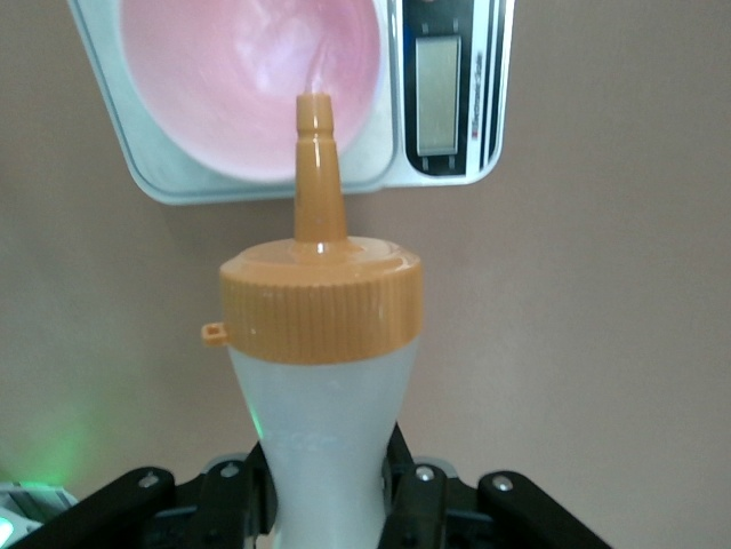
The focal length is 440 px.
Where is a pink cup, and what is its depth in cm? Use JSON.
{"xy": [219, 68], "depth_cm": 20.8}
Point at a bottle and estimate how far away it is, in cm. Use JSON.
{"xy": [321, 326], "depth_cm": 9.7}
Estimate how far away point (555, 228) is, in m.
0.281
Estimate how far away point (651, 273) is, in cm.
29.5
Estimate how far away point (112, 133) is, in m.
0.262
